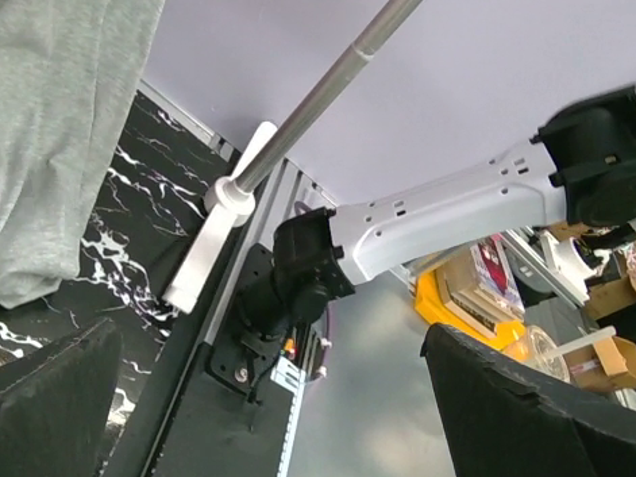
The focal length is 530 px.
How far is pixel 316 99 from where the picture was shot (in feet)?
1.729

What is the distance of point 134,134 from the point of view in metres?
0.616

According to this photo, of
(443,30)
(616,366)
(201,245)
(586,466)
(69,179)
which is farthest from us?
(616,366)

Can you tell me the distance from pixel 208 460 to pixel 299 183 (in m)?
0.463

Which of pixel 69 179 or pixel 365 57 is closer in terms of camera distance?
pixel 69 179

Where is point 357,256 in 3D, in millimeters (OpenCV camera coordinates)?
(34, 16, 473)

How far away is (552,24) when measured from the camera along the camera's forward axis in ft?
2.202

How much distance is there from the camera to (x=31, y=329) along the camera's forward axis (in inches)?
15.99

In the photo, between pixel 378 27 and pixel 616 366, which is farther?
pixel 616 366

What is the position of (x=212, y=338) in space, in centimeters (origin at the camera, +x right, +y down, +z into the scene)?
(-10.7, 10.2, 52.5)

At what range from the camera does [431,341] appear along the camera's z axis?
154 millimetres

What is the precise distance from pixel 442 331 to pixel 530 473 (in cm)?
5.5

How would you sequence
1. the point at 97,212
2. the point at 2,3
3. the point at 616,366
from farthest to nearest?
the point at 616,366, the point at 97,212, the point at 2,3

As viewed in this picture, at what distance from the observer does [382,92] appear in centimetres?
74.7

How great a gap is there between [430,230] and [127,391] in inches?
11.49

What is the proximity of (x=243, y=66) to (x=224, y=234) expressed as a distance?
10.80 inches

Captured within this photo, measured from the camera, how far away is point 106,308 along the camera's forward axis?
46.4 cm

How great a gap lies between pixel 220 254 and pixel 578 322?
13.598 feet

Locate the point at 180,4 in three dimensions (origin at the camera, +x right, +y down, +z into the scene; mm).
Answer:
(-182, -308, 697)

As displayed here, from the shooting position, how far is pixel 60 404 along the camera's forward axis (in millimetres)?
103

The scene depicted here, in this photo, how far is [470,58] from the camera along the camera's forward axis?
2.320ft

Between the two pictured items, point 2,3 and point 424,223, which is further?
point 424,223

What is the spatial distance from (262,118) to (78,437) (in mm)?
704
